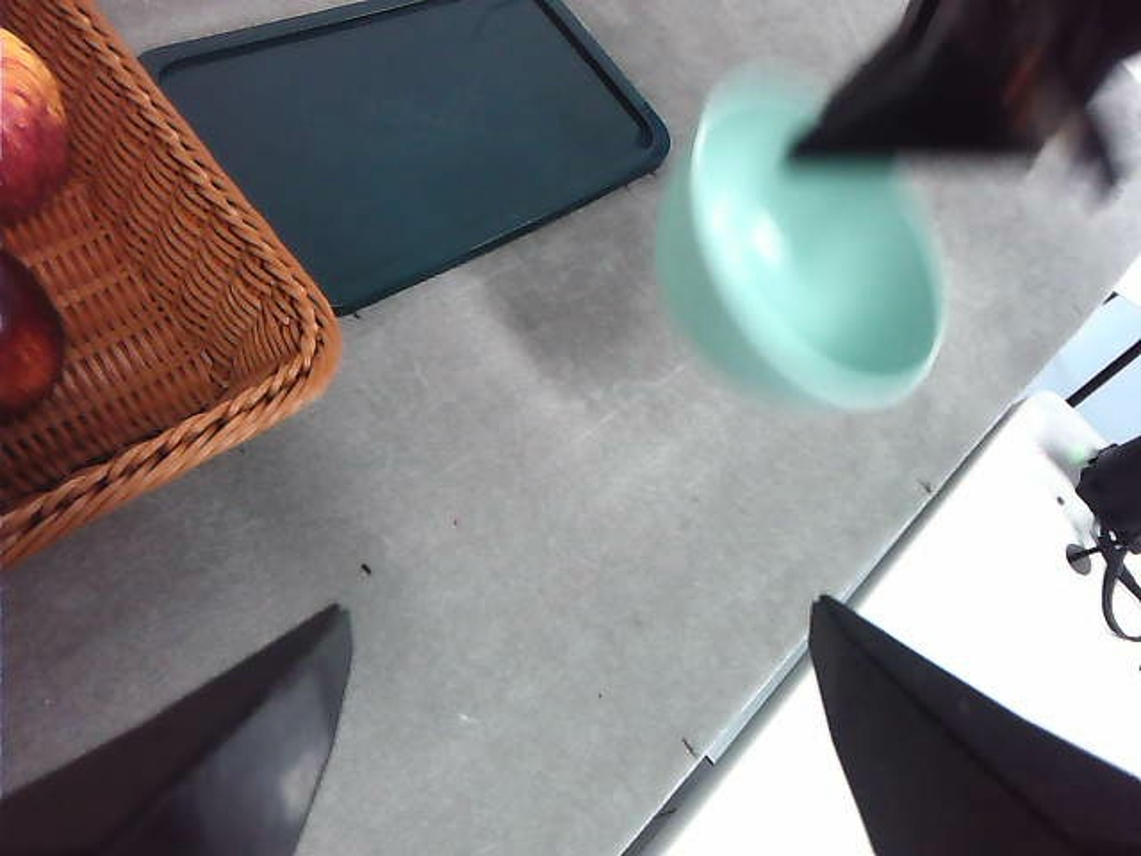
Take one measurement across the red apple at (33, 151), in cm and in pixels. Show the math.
Real size ≈ 5.7 cm
Edge pixels: (33, 52), (33, 211)
Size in pixels = 211 − 52 = 159 px
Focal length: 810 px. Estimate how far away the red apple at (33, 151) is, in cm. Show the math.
Depth = focal length × real size ÷ size in pixels = 810 × 5.7 ÷ 159 = 29.0 cm
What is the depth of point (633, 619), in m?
0.371
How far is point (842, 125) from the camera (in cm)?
31.7
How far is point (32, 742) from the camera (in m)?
0.272
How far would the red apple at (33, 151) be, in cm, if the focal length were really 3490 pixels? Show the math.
Depth = focal length × real size ÷ size in pixels = 3490 × 5.7 ÷ 159 = 125.1 cm
